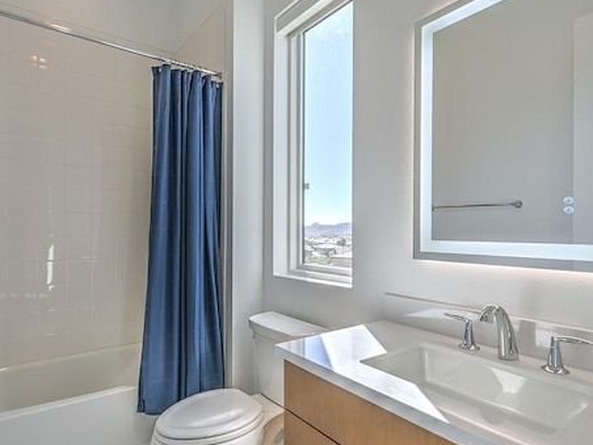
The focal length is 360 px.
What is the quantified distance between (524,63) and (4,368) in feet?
8.62

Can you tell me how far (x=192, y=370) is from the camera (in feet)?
5.72

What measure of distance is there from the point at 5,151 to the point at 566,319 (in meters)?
2.51

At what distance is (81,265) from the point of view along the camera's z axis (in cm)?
210

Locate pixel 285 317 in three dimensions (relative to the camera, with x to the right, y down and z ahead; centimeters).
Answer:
(-6, 44, 171)

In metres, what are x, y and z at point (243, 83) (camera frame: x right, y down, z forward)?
(-0.29, -0.73, 1.91)

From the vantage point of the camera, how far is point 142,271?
233cm

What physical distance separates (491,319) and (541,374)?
0.52 feet

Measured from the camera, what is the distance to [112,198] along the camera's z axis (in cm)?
222

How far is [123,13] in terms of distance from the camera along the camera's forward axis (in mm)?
2281

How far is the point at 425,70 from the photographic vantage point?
4.07 feet

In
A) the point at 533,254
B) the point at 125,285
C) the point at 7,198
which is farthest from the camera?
the point at 125,285

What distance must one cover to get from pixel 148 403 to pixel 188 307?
48cm

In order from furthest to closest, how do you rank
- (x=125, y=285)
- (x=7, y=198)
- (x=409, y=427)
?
(x=125, y=285) > (x=7, y=198) > (x=409, y=427)

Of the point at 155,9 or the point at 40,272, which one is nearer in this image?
the point at 40,272

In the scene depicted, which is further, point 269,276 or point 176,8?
point 176,8

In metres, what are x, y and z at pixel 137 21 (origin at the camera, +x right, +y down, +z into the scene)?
(-1.08, -1.35, 2.34)

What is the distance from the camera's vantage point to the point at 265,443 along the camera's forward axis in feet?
4.94

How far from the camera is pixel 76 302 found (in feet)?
6.81

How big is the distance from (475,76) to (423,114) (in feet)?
0.55

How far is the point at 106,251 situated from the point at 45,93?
39.5 inches

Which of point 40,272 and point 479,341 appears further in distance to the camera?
point 40,272

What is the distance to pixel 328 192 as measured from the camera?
5.74 ft
